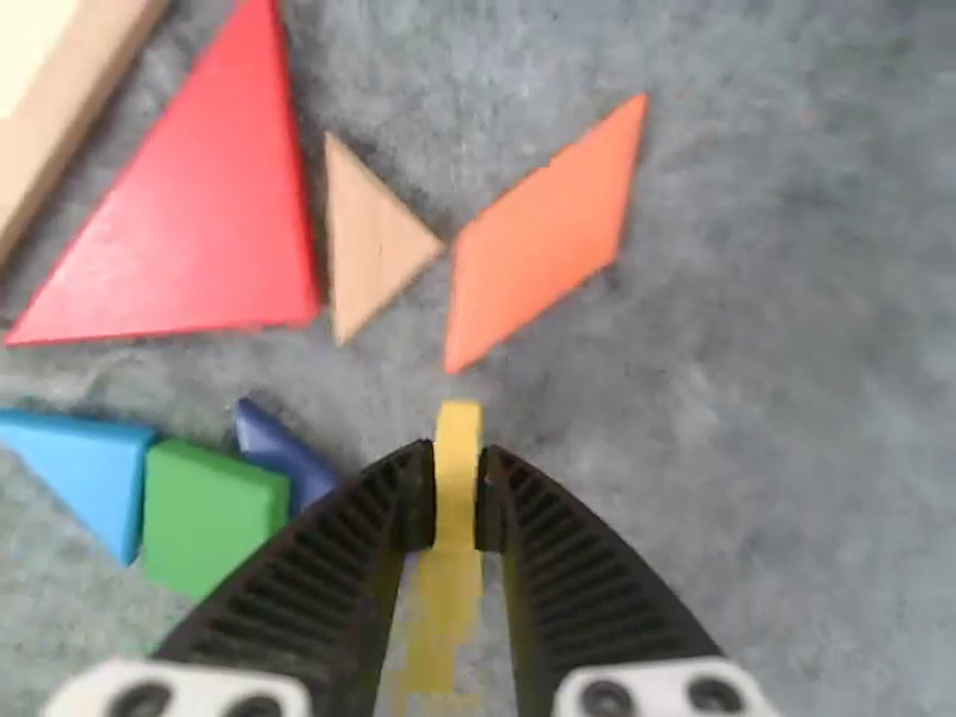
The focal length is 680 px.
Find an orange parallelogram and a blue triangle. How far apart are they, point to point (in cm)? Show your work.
Orange parallelogram: at (545, 230), depth ≈ 15.5 cm
Blue triangle: at (82, 463), depth ≈ 16.0 cm
Difference across the image ≈ 12.1 cm
Depth difference = 16.0 − 15.5 = 0.5 cm
Total distance = √(difference across the image² + depth difference²) = √(12.1² + 0.5²) = 12.1 cm
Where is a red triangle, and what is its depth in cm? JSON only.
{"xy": [193, 241], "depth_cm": 14.6}
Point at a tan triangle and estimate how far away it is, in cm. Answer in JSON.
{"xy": [366, 230], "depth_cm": 14.9}
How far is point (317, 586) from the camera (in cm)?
9.1
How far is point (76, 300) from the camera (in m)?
0.149
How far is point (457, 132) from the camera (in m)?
0.151
